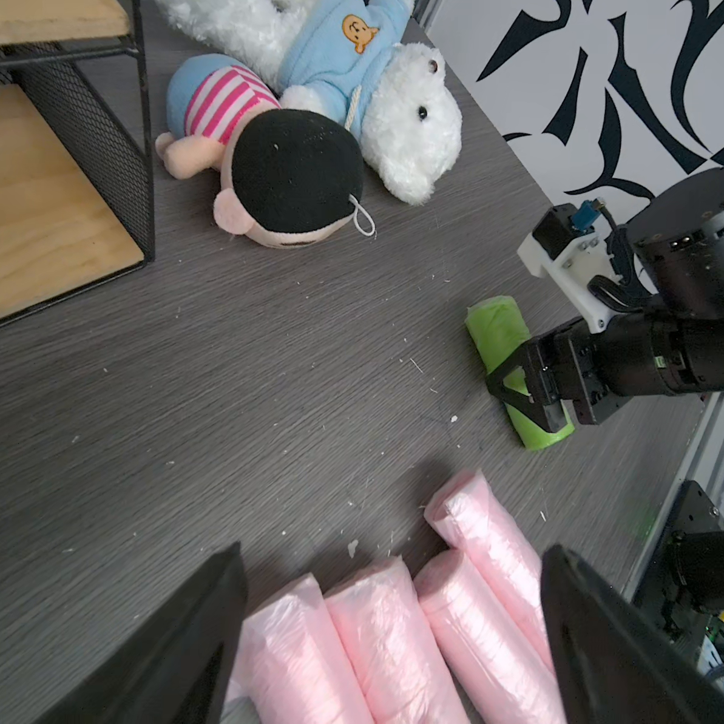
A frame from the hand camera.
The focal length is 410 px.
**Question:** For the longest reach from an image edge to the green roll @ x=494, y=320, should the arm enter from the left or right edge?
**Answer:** left

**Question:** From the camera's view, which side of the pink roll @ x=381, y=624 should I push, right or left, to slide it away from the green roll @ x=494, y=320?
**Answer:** right

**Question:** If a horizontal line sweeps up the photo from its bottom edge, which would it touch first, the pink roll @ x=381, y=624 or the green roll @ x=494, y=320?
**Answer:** the pink roll

